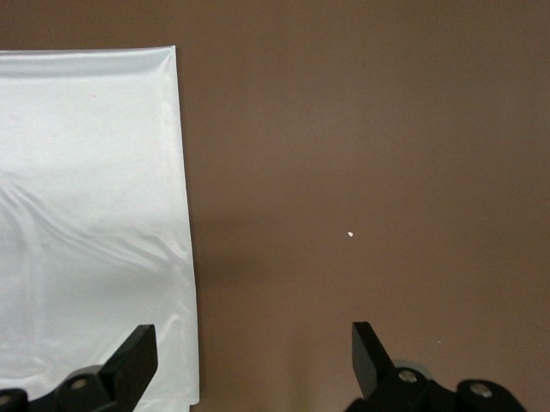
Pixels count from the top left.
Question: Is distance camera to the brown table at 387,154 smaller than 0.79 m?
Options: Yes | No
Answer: Yes

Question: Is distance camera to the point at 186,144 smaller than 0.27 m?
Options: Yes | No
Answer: No

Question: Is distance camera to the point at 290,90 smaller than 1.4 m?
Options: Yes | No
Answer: Yes

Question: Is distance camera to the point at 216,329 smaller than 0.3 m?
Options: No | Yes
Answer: No

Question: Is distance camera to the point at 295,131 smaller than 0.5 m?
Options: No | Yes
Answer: No

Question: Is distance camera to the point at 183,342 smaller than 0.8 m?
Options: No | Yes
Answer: Yes

